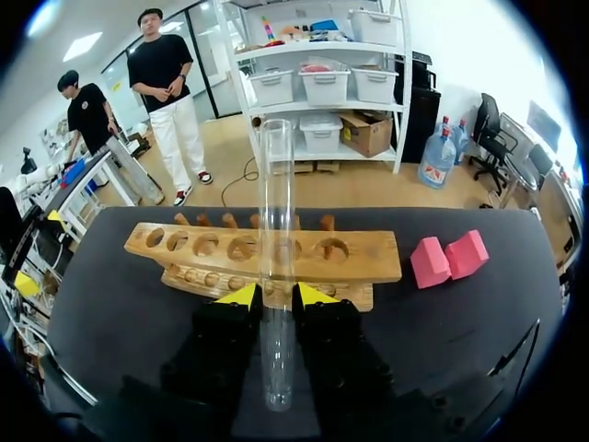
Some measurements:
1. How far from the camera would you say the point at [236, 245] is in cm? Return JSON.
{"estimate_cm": 13.9}
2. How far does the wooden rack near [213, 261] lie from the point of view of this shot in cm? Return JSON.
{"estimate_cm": 12.6}
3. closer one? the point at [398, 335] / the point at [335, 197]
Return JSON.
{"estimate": "point at [398, 335]"}
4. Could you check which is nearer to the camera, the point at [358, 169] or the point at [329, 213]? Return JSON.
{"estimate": "point at [329, 213]"}
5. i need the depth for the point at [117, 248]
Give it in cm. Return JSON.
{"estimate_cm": 26.5}
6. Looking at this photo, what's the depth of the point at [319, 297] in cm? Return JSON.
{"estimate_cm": 8.7}
